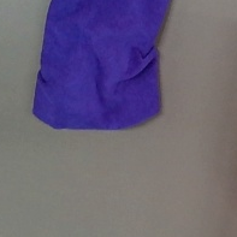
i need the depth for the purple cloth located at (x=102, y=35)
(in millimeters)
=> 544 mm
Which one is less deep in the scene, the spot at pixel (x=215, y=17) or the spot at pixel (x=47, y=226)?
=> the spot at pixel (x=215, y=17)
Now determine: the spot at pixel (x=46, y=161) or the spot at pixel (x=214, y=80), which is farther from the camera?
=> the spot at pixel (x=46, y=161)
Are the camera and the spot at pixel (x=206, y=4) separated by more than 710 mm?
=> no
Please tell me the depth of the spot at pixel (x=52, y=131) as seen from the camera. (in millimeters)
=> 610 mm
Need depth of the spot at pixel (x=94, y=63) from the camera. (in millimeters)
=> 554 mm
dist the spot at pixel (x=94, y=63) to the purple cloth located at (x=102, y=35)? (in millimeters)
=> 33 mm
